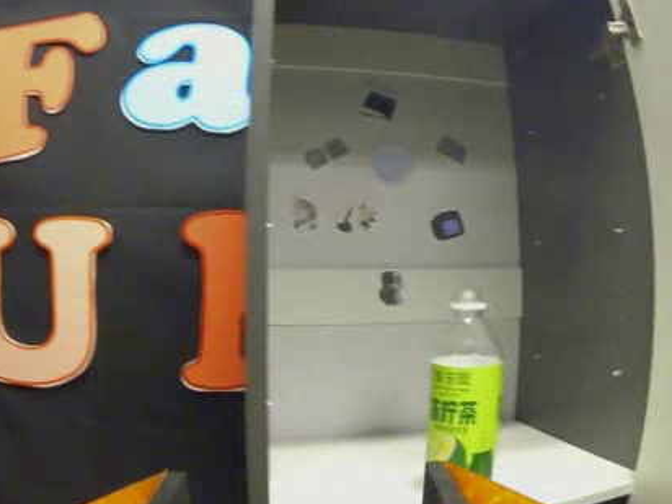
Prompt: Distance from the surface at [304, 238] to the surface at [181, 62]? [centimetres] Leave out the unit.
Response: 43.1

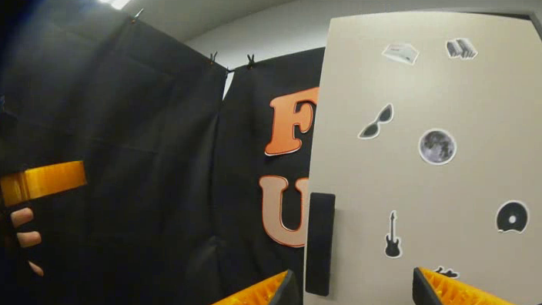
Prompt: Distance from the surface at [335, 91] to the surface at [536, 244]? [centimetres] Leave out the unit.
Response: 31.4

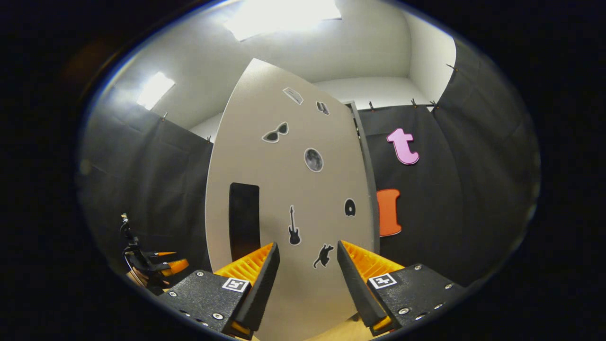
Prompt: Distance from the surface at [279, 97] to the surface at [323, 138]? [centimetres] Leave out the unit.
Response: 12.4

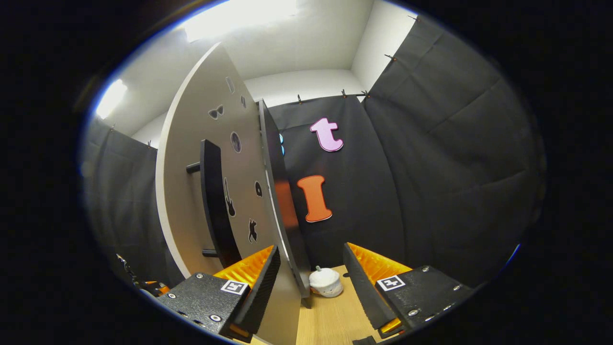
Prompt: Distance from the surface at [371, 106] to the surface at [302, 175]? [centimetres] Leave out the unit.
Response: 86.6

